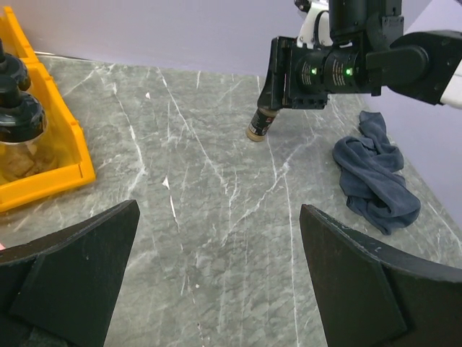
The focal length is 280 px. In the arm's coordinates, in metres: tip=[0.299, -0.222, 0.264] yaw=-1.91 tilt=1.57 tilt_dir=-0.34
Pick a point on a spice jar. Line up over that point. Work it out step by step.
Spice jar: at (27, 155)
Going straight down, the gripper lands at: (155, 315)
Gap right in the picture ≈ -0.199 m
Gap up in the picture ≈ 0.165 m
Picture right, in the arm's axes = (cos(yaw), sin(yaw)) = (cos(-1.91), sin(-1.91)) = (-0.333, -0.943)
Picture up, in the arm's axes = (-sin(yaw), cos(yaw)) = (0.943, -0.333)
Move = gap right · picture right + gap up · picture up = -0.199 · (-0.333, -0.943) + 0.165 · (0.943, -0.333) = (0.222, 0.133) m
Goal = tip + move = (0.299, -0.222) + (0.222, 0.133) = (0.521, -0.089) m
Length of the move = √(0.222² + 0.133²) = 0.259 m
Lined up before the move (within 0.02 m)? 0.259 ≥ 0.02, so no
